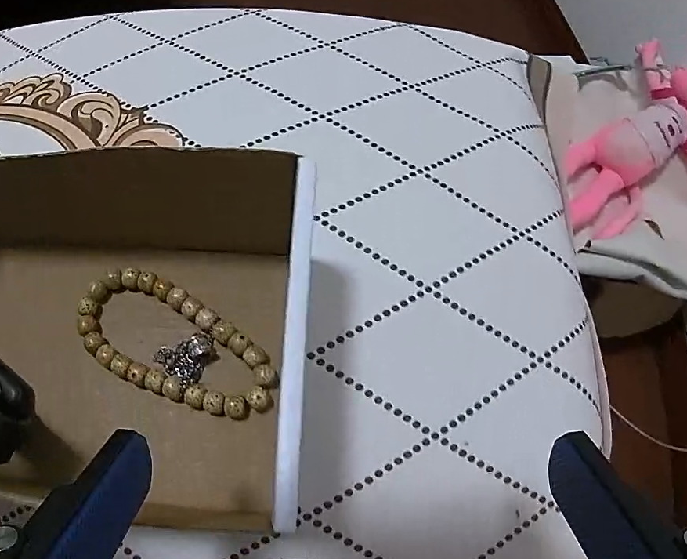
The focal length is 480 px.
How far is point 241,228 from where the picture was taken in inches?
7.71

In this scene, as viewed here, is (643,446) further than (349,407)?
Yes

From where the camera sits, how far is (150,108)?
0.816ft

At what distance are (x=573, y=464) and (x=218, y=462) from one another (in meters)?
0.135

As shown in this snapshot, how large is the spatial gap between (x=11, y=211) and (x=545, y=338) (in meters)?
0.253

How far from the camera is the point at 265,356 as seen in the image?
19.3cm

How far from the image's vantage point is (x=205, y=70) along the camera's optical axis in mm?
265

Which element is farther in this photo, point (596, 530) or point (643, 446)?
point (643, 446)

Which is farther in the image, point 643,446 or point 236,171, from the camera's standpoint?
point 643,446

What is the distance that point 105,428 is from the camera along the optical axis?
0.574ft

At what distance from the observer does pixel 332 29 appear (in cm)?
29.3

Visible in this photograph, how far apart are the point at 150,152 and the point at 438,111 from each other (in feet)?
0.580

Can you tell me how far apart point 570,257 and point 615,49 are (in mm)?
839

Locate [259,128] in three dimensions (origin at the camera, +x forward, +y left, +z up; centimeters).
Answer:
(24.9, 4.5, 8.1)

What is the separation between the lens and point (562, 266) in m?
0.232

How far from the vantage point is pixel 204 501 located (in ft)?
0.555

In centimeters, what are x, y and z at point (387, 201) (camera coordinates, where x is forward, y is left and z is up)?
(23.8, -2.2, 3.9)
